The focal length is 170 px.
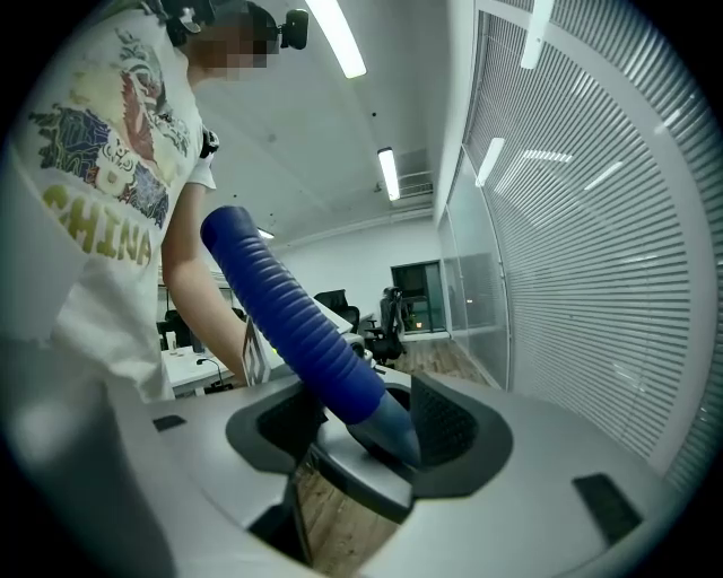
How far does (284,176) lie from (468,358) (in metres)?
4.35

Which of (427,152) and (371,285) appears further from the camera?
(371,285)

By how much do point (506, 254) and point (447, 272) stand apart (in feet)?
7.19

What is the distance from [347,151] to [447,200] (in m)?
1.87

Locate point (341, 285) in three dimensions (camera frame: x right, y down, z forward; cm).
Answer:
(-58.0, -10.0, 428.1)

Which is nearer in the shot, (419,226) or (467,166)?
(467,166)

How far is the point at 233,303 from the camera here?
403.4cm

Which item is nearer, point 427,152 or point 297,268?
point 427,152

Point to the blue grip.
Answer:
(295, 329)

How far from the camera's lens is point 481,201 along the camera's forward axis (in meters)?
1.23

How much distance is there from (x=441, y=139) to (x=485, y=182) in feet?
3.87

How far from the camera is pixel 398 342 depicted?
198.2cm

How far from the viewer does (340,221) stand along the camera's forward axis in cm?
411.4

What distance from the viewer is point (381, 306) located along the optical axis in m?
2.88

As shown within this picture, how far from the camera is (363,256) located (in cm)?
414.1

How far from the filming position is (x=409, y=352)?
2.97 metres

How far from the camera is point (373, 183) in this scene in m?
3.33

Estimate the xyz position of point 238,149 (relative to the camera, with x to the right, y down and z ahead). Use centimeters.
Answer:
(-191.8, -213.2, 180.2)
